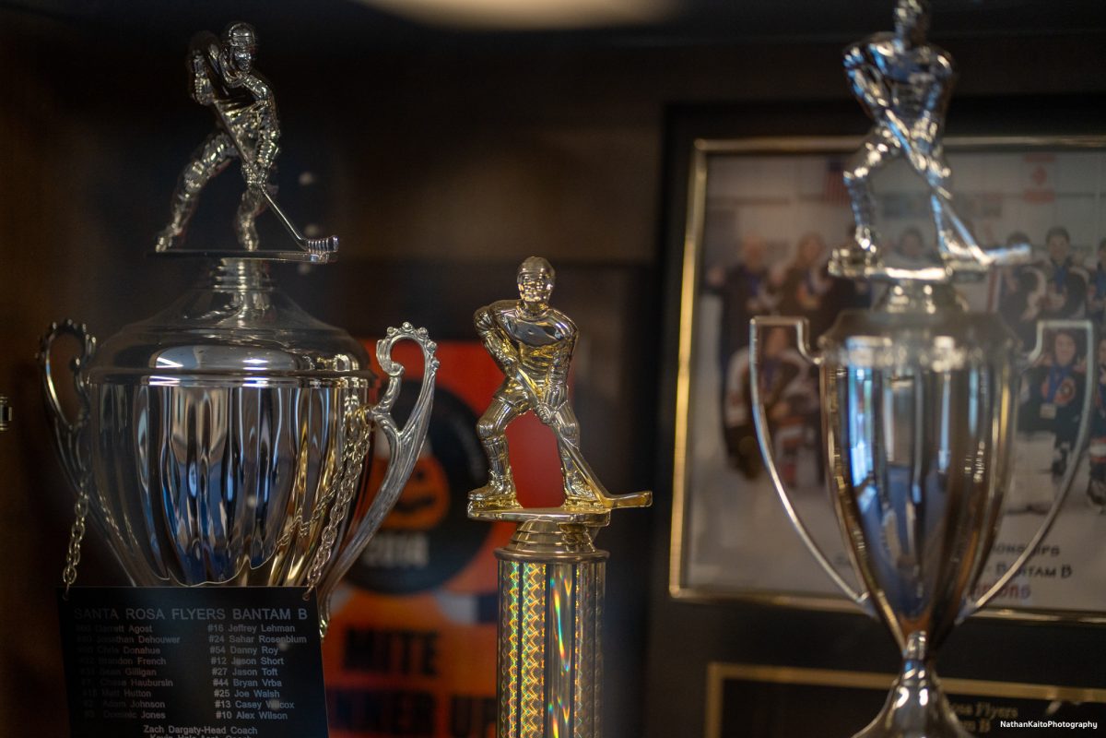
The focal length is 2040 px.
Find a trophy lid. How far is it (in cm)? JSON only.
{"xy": [232, 337], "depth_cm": 110.0}
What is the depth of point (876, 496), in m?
0.986
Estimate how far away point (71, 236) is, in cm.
121.0
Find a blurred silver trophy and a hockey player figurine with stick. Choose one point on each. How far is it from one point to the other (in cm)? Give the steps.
Blurred silver trophy: pixel (234, 395), depth ≈ 108.5 cm
Hockey player figurine with stick: pixel (537, 392), depth ≈ 108.4 cm
Offset in the image plane ≈ 16.1 cm
Depth offset = 108.5 − 108.4 = 0.1 cm
Distance = √(offset in the image plane² + depth offset²) = √(16.1² + 0.1²) = 16.1 cm
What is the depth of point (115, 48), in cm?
123.5
